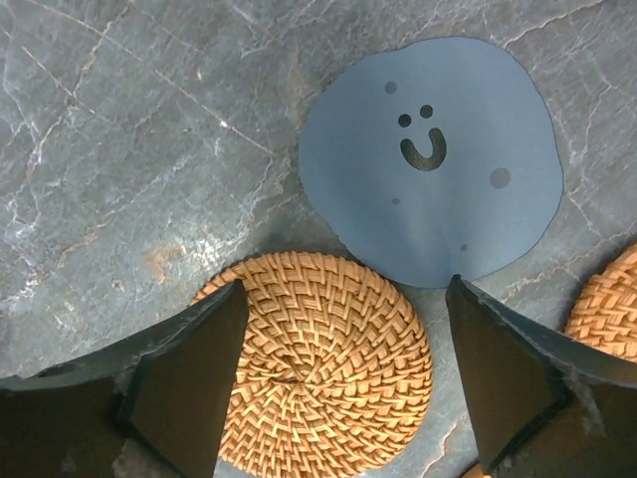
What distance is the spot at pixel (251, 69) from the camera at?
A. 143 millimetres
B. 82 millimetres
A. 143 millimetres
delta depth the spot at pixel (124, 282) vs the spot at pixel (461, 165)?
22 millimetres.
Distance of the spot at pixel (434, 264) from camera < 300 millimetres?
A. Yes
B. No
A. Yes
